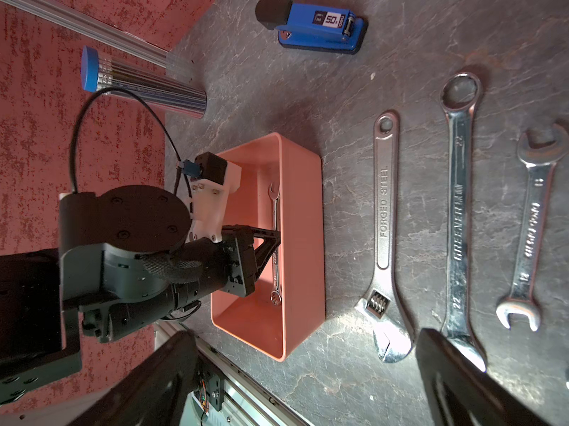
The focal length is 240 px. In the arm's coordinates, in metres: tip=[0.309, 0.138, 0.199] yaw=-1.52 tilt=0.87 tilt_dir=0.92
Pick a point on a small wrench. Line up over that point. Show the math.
Small wrench: at (272, 194)
Spot straight below the gripper: (434, 274)
Error right in the image: about -0.236 m
Error up in the image: about 0.089 m
Image right, in the arm's axes = (cos(yaw), sin(yaw)) = (cos(-1.52), sin(-1.52)) = (0.051, -0.999)
Image up, in the arm's axes = (-sin(yaw), cos(yaw)) = (0.999, 0.051)
Move = error right * image right + error up * image up = -0.236 * (0.051, -0.999) + 0.089 * (0.999, 0.051) = (0.077, 0.240) m
Goal = tip + move = (0.309, 0.138) + (0.077, 0.240) = (0.386, 0.378) m
Distance to move = sqrt(0.077^2 + 0.240^2) = 0.252 m
Lined up to begin with (within 0.02 m)? 0.252 >= 0.02, so no
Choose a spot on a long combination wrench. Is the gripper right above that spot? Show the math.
Long combination wrench: at (457, 330)
Spot straight below the gripper: (434, 274)
Error right in the image: about 0.019 m
Error up in the image: about -0.045 m
Image right, in the arm's axes = (cos(yaw), sin(yaw)) = (cos(-1.52), sin(-1.52)) = (0.051, -0.999)
Image up, in the arm's axes = (-sin(yaw), cos(yaw)) = (0.999, 0.051)
Move = error right * image right + error up * image up = 0.019 * (0.051, -0.999) + (-0.045) * (0.999, 0.051) = (-0.044, -0.021) m
Goal = tip + move = (0.309, 0.138) + (-0.044, -0.021) = (0.265, 0.117) m
Distance to move = sqrt((-0.044)^2 + (-0.021)^2) = 0.049 m
Lined up (within 0.02 m)? 0.049 >= 0.02, so no
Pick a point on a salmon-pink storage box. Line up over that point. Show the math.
Salmon-pink storage box: at (272, 327)
Spot straight below the gripper: (434, 274)
Error right in the image: about -0.191 m
Error up in the image: about -0.087 m
Image right, in the arm's axes = (cos(yaw), sin(yaw)) = (cos(-1.52), sin(-1.52)) = (0.051, -0.999)
Image up, in the arm's axes = (-sin(yaw), cos(yaw)) = (0.999, 0.051)
Move = error right * image right + error up * image up = -0.191 * (0.051, -0.999) + (-0.087) * (0.999, 0.051) = (-0.097, 0.186) m
Goal = tip + move = (0.309, 0.138) + (-0.097, 0.186) = (0.212, 0.324) m
Distance to move = sqrt((-0.097)^2 + 0.186^2) = 0.210 m
Lined up to begin with (within 0.02 m)? 0.210 >= 0.02, so no
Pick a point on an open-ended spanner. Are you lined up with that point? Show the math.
Open-ended spanner: at (540, 157)
Spot straight below the gripper: (434, 274)
Error right in the image: about 0.077 m
Error up in the image: about 0.094 m
Image right, in the arm's axes = (cos(yaw), sin(yaw)) = (cos(-1.52), sin(-1.52)) = (0.051, -0.999)
Image up, in the arm's axes = (-sin(yaw), cos(yaw)) = (0.999, 0.051)
Move = error right * image right + error up * image up = 0.077 * (0.051, -0.999) + 0.094 * (0.999, 0.051) = (0.098, -0.072) m
Goal = tip + move = (0.309, 0.138) + (0.098, -0.072) = (0.407, 0.066) m
Distance to move = sqrt(0.098^2 + (-0.072)^2) = 0.122 m
Lined up (within 0.02 m)? 0.122 >= 0.02, so no
